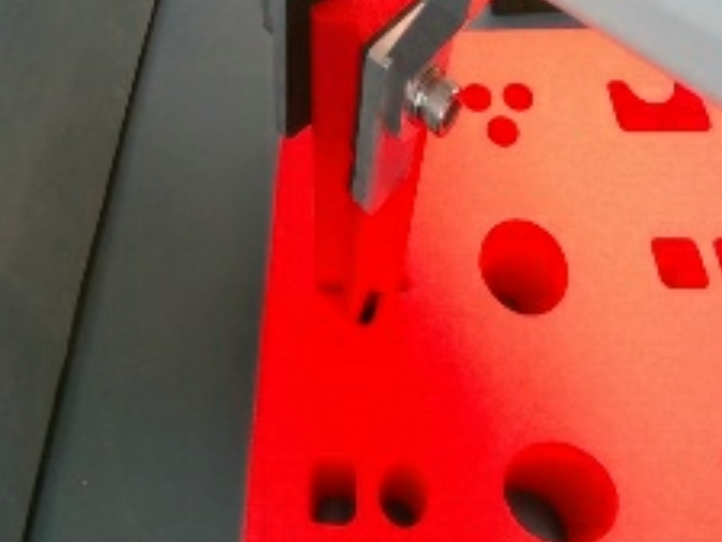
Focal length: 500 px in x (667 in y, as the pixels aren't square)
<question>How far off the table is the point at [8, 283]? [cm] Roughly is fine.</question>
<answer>4</answer>
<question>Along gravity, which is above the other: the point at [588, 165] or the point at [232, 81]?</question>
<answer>point at [588, 165]</answer>
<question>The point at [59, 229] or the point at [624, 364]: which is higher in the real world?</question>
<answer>point at [624, 364]</answer>
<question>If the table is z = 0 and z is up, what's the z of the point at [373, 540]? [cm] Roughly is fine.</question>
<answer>5</answer>
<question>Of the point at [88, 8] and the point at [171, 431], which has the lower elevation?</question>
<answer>point at [171, 431]</answer>
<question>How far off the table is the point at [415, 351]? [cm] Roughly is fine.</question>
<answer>5</answer>
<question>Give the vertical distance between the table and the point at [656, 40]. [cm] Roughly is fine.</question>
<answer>19</answer>
